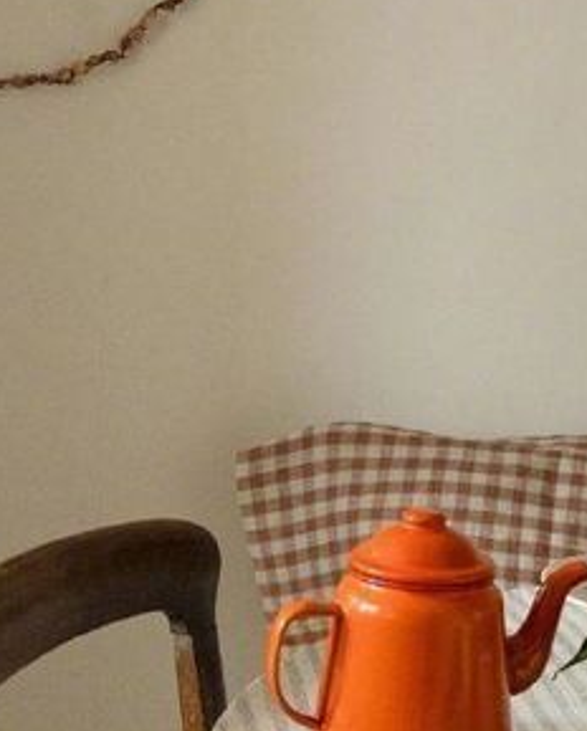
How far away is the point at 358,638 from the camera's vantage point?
60.9 inches

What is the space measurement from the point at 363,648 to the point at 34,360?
1.14 m

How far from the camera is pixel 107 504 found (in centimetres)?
263

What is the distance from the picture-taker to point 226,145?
8.46 ft

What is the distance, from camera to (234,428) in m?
2.62

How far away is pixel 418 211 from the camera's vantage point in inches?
102

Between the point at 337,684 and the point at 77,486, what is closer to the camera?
the point at 337,684

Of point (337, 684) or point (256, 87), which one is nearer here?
point (337, 684)

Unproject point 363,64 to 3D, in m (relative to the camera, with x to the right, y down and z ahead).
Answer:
(0.08, -0.35, 2.57)

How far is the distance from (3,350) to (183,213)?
0.88ft

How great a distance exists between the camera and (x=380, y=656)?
5.03ft

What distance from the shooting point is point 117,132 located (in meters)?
2.58

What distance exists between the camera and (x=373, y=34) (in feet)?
8.41

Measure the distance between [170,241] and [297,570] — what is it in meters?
0.41

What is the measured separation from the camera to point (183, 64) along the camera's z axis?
2565 millimetres

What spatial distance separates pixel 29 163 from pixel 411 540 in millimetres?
1149

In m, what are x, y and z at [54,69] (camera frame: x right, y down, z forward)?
(-0.28, -0.35, 2.56)

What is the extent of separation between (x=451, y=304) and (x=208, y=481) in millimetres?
357

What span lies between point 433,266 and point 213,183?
0.92 ft

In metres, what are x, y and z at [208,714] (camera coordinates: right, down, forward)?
(-0.07, 0.30, 1.94)

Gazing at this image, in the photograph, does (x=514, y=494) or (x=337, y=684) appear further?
(x=514, y=494)
